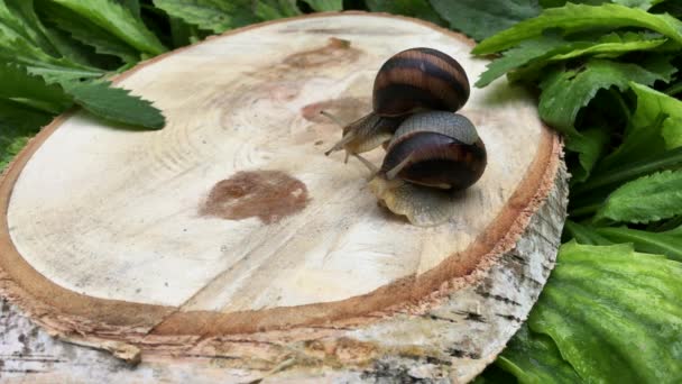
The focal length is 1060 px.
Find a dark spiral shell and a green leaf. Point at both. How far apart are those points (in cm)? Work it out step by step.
Dark spiral shell: at (436, 151), depth ≈ 35.7 cm
Green leaf: at (563, 51), depth ≈ 44.7 cm
Offset in the image plane ≈ 7.7 cm
Depth offset = 44.7 - 35.7 = 9.0 cm
Straight-line distance = √(offset in the image plane² + depth offset²) = √(7.7² + 9.0²) = 11.8 cm
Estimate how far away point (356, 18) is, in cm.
54.4
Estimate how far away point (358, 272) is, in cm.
33.5
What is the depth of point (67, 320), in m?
0.324
